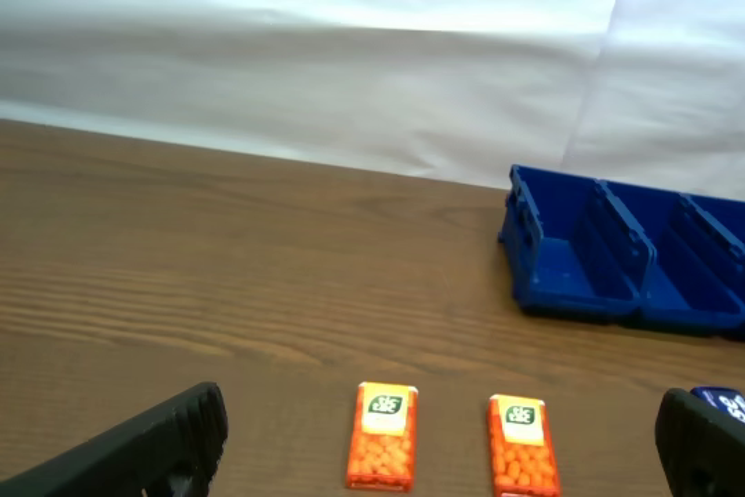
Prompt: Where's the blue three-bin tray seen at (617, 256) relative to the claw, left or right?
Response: right

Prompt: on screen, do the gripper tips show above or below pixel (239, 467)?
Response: above

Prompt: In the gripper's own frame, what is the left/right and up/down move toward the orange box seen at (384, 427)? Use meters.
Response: left: 0.037 meters, then down: 0.144 meters

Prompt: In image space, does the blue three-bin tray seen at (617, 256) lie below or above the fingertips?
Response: above

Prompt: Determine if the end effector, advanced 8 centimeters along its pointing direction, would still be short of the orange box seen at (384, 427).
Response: yes

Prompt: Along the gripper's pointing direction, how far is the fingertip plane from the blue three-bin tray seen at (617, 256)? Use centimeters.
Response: roughly 30.9 centimeters

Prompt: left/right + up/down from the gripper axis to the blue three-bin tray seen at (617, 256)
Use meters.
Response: right: 0.153 meters, then down: 0.117 meters

